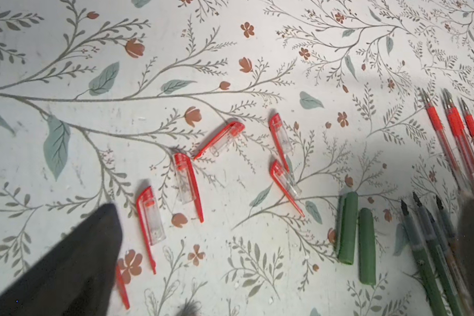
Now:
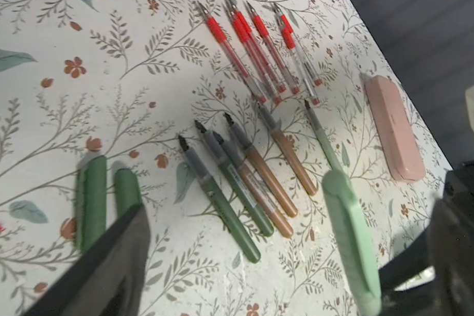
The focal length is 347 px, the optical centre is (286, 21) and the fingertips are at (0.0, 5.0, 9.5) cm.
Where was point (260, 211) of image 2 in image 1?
[459, 301]
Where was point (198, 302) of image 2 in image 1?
out of view
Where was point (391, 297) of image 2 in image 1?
out of view
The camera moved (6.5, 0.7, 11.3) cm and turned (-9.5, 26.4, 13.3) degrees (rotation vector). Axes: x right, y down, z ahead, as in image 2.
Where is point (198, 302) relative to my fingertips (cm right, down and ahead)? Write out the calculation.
Same point in image 1: out of view, so can't triangulate
Estimated depth ≈ 25.9 cm
Right of the camera ≈ -6.6 cm
Down from the camera ≈ 19.6 cm
From the fingertips = (right, down, depth) - fingertips = (-6.6, 19.6, 25.9) - (0.0, 5.0, 9.5) = (-6.6, 14.6, 16.4) cm
Would closing now pinch that exact spot? no
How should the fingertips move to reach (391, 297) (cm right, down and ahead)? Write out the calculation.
Same point in image 1: out of view, so can't triangulate
Estimated depth ≈ 16.2 cm
Right of the camera ≈ 4.9 cm
Down from the camera ≈ 12.1 cm
From the fingertips = (right, down, depth) - fingertips = (4.9, 12.1, 16.2) - (0.0, 5.0, 9.5) = (4.9, 7.1, 6.7) cm
Would closing now pinch that exact spot? no
